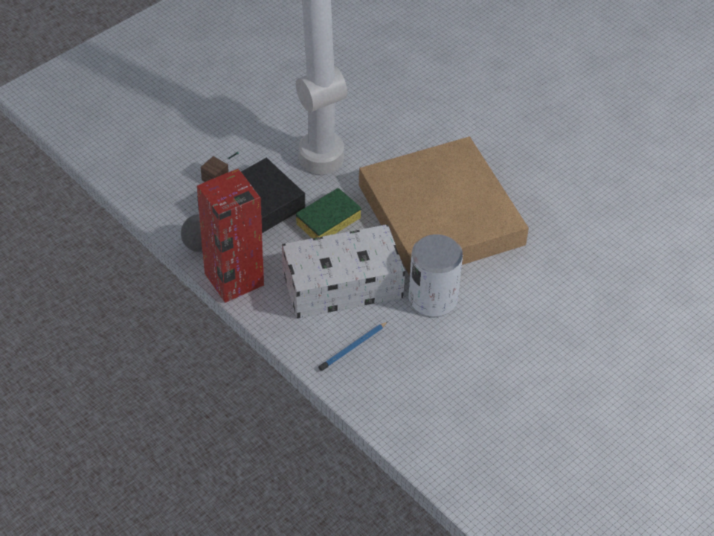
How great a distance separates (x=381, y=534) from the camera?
2898 mm

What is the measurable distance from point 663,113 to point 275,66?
664mm

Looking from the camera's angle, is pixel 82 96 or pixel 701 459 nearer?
pixel 701 459

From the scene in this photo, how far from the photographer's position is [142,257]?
333.4cm

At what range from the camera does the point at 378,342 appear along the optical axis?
2212mm

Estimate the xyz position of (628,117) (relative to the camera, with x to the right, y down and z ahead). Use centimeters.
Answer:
(45.7, -25.3, 252.7)

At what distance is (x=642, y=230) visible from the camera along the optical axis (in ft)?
7.757

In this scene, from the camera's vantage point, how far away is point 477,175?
2.375m

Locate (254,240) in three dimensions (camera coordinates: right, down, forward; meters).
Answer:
(-0.149, -0.039, 2.187)

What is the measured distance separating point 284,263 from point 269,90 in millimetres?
418

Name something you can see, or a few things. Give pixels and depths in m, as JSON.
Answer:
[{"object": "box", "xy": [231, 234], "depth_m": 2.149}, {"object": "sponge", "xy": [328, 214], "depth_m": 2.337}]

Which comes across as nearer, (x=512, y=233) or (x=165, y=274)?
(x=512, y=233)

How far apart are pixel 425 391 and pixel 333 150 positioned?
467 millimetres

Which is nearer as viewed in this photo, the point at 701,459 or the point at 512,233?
the point at 701,459

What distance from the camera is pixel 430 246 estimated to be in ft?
7.179

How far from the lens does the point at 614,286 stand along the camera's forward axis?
2.290 metres

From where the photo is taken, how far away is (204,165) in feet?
7.848

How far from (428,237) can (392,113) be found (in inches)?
15.34
